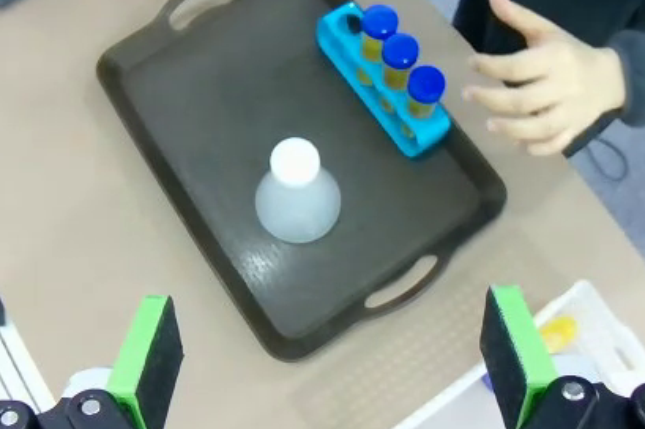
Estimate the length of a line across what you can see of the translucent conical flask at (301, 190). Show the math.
Physical span ≈ 7.8 cm
Edges: (256, 190), (339, 190)
Span in pixels = 339 - 256 = 83 px
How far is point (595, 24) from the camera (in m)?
0.57
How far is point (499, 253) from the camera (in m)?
0.56
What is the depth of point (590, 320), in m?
0.49
